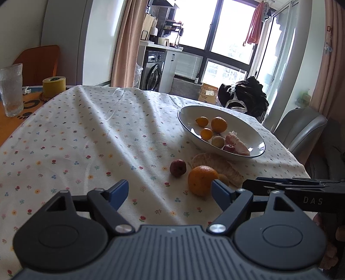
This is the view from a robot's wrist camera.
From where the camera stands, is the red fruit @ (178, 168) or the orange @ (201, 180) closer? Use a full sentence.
Checking the red fruit @ (178, 168) against the orange @ (201, 180), the one with less depth is the orange.
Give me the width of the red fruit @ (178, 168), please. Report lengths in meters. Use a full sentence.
A grasp on the red fruit @ (178, 168) requires a jaw opening of about 0.027 m.
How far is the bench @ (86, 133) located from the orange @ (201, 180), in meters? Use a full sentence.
The vector from the bench @ (86, 133) to the orange @ (201, 180) has a length of 0.219 m.
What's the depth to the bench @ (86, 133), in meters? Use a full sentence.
The estimated depth of the bench @ (86, 133) from the camera is 0.268 m.
